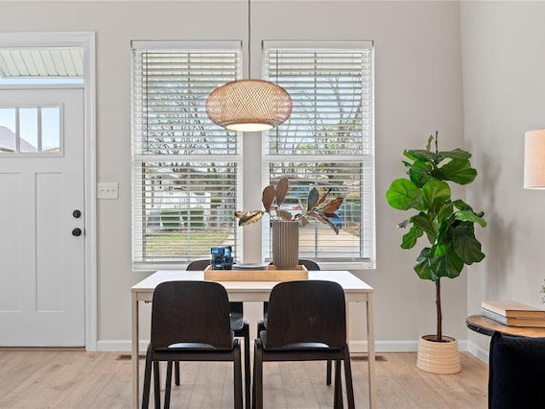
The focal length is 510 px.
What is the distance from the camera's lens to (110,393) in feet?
10.2

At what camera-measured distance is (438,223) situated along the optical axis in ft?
11.3

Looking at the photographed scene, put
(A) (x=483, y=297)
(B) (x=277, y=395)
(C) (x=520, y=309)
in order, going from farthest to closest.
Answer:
(A) (x=483, y=297), (B) (x=277, y=395), (C) (x=520, y=309)

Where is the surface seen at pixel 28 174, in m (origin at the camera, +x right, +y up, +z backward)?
(-1.96, 0.24, -4.10)

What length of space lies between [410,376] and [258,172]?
186 centimetres

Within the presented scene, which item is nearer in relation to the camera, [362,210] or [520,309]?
[520,309]

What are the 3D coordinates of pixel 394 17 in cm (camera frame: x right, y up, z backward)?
(97, 148, -410)

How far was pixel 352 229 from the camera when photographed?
13.6ft

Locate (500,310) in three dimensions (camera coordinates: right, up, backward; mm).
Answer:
(1043, -485, -2365)

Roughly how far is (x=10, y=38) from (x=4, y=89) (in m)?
0.40

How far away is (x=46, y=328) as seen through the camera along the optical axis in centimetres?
410

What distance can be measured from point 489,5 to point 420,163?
4.10 ft

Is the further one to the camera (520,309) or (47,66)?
(47,66)

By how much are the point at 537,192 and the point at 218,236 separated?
2300mm

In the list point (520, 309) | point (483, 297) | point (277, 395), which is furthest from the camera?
point (483, 297)

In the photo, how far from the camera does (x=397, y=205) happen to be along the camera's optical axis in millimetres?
3557

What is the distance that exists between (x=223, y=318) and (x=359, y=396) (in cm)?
122

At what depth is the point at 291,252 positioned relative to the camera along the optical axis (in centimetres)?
293

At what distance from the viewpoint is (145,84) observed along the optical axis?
13.5 ft

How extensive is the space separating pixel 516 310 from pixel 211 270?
155 centimetres

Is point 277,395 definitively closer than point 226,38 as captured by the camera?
Yes

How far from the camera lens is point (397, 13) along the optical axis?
410cm

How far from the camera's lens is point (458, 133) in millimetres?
4111
